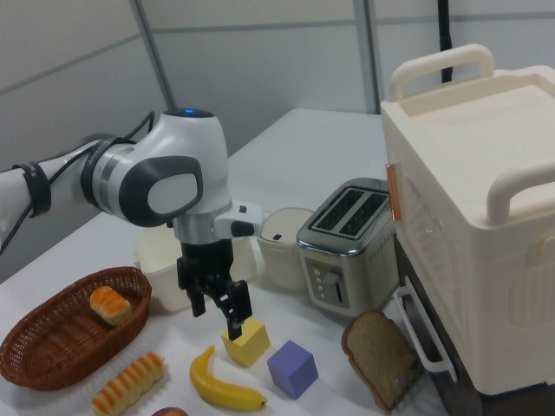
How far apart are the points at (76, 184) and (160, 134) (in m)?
0.132
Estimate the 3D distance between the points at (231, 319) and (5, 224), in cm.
33.3
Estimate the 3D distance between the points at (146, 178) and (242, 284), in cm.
22.7
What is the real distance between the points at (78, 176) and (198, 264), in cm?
20.1
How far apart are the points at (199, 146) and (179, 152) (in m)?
0.030
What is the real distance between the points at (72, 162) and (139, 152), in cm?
10.4
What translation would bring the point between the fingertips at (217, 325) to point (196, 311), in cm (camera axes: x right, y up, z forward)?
-3.6, 1.8, 2.0
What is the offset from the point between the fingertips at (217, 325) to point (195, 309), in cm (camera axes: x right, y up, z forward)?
-3.7, 2.1, 1.7
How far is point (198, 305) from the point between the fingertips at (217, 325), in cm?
4.7
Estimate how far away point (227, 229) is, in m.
0.725
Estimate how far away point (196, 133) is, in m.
0.664
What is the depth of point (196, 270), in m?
0.754
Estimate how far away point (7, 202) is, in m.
0.603
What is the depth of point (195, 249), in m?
0.740
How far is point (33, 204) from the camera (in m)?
0.640
